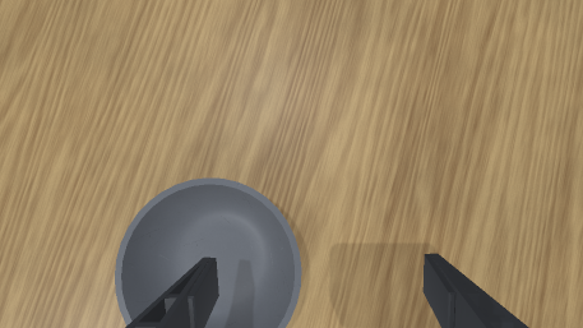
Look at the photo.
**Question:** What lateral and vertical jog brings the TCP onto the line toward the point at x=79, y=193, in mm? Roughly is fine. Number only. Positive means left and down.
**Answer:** [127, -15]

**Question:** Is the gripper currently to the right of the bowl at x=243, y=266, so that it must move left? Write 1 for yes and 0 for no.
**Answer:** 1

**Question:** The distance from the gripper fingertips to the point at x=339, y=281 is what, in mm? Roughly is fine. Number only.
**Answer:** 46

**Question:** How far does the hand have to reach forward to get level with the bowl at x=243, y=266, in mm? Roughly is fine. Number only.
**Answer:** 34

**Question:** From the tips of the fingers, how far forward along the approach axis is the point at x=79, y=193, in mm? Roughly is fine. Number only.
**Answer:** 48

